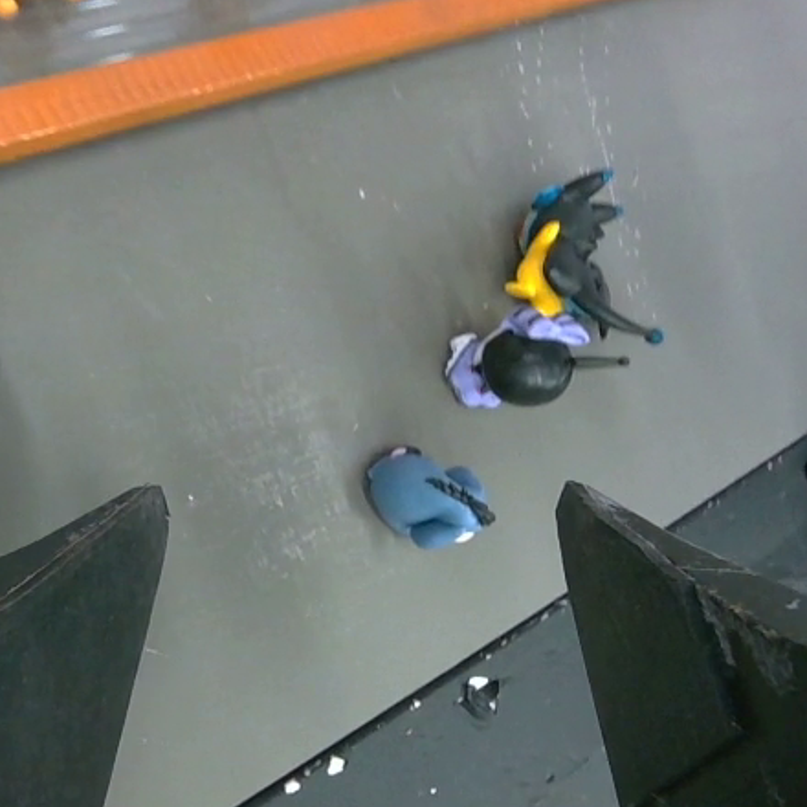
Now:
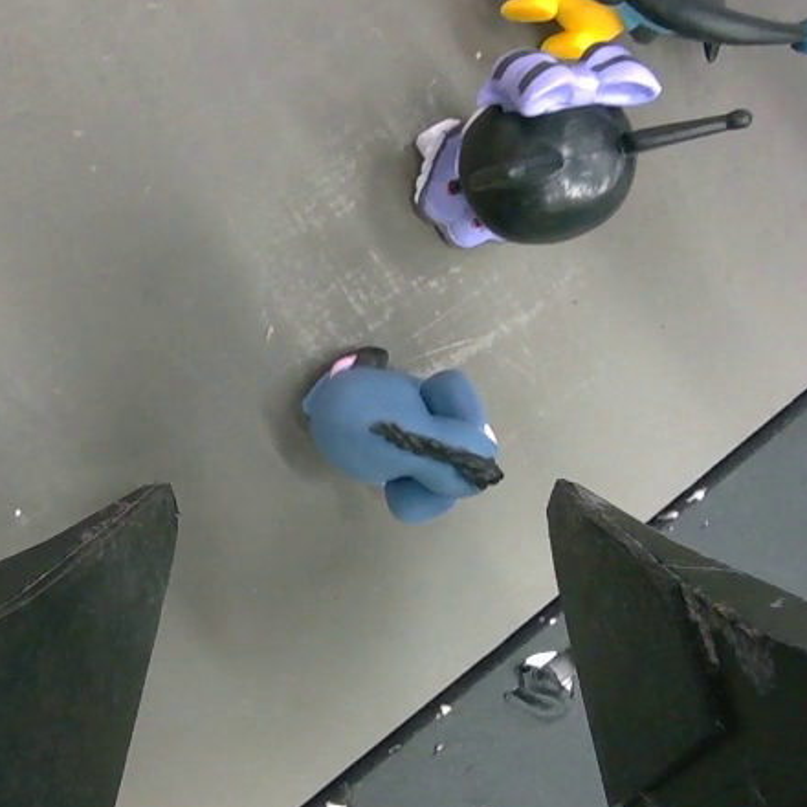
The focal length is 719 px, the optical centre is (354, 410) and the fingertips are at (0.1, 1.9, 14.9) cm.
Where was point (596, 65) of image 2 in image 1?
[561, 321]
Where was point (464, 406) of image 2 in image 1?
[472, 482]
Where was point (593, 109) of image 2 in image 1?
[556, 342]
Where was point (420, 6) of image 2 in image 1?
[463, 276]
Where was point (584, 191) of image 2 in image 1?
[548, 381]
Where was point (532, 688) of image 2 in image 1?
[473, 702]
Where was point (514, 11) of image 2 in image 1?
[512, 289]
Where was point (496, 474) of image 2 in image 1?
[491, 517]
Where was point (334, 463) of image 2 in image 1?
[383, 510]
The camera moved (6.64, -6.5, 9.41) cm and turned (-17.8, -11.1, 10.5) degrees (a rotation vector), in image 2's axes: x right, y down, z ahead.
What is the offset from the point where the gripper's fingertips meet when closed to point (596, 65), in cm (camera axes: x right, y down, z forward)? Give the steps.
Same point in image 1: (561, 321)
Lens distortion: small
With the camera's turn undone = (561, 321) rotated by (17.8, 11.1, -10.5) degrees = (708, -1)
Shift in x = 708 − 596 = 112 px
Pixels from centre = 708 − 354 = 354 px
Depth = (focal length × move right − pixels from centre × move ahead) / shift = (719 × 6.64 − 354 × 9.41) / 112 = (4774.16 − 3331.14) / 112 = 1443.02 / 112 = 12.9 cm
Right of the camera = (x − centre x) × depth / focal length = (596 − 354) × 12.9 / 719 = 4.3 cm
Down from the camera = (y − centre y) × depth / focal length = (65 − 410) × 12.9 / 719 = -6.2 cm
From the fingertips = (right, down, depth) − fingertips = (4.3, -6.2, 12.9) − (0.1, 1.9, 14.9) = (4.2, -8.1, -2.0) cm
Between the fingers? no
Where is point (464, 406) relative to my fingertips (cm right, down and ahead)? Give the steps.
Same point in image 1: (472, 482)
Lens distortion: small
With the camera's turn undone = (472, 482) rotated by (17.8, 11.1, -10.5) degrees = (617, 216)
Shift in y = 216 − 406 = -190 px
Pixels from centre = 216 − 410 = -194 px
Depth = (focal length × move down − pixels from centre × move ahead) / shift = (719 × (-6.5) − (-194) × 9.41) / (-190) = (-4673.5 − (-1825.54)) / (-190) = -2847.96 / (-190) = 15.0 cm
Right of the camera = (x − centre x) × depth / focal length = (464 − 354) × 15.0 / 719 = 2.3 cm
Down from the camera = (y − centre y) × depth / focal length = (406 − 410) × 15.0 / 719 = -0.1 cm
From the fingertips = (right, down, depth) − fingertips = (2.3, -0.1, 15.0) − (0.1, 1.9, 14.9) = (2.2, -2.0, 0.1) cm
Between the fingers? no
